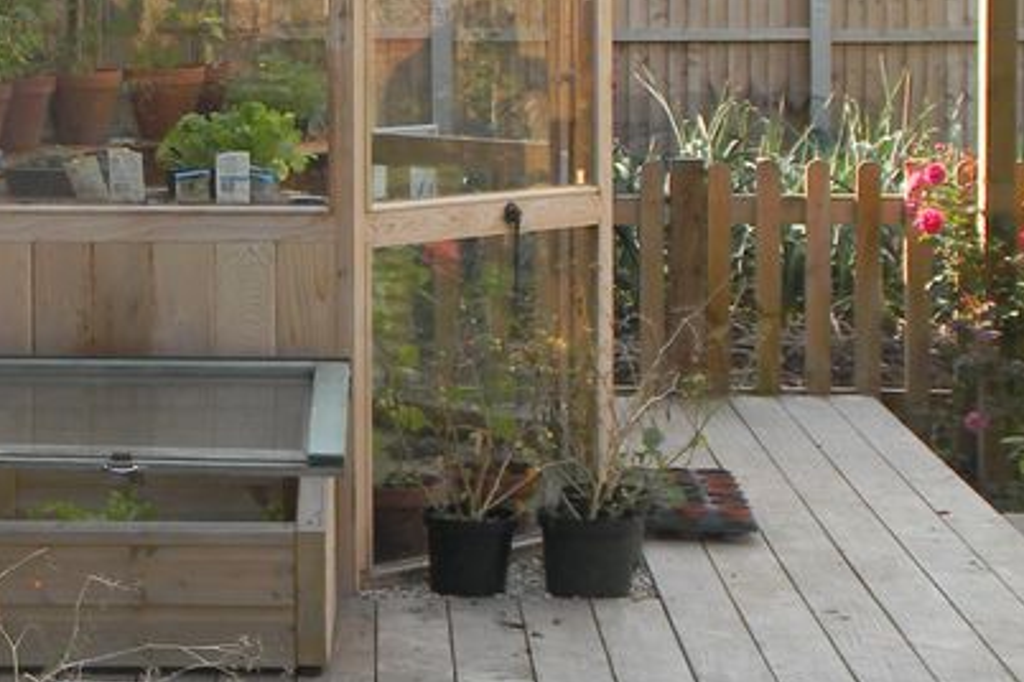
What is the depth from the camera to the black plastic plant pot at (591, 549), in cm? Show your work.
Opposite edges: (541, 553), (642, 553)
True size across the line of sight ≈ 22.7 cm
Apparent size = 642 − 541 = 101 px
Focal length ≈ 2570 px
Distance from the camera = focal length × true size ÷ apparent size = 2570 × 22.7 ÷ 101 = 577.6 cm
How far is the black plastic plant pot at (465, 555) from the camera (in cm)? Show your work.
Opposite edges: (426, 555), (512, 555)
True size across the line of sight ≈ 19.3 cm
Apparent size = 512 − 426 = 86 px
Distance from the camera = focal length × true size ÷ apparent size = 2570 × 19.3 ÷ 86 = 576.8 cm
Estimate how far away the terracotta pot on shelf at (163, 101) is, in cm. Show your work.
Opposite edges: (155, 68), (155, 148)
True size across the line of sight ≈ 18.2 cm
Apparent size = 148 − 68 = 80 px
Distance from the camera = focal length × true size ÷ apparent size = 2570 × 18.2 ÷ 80 = 584.7 cm
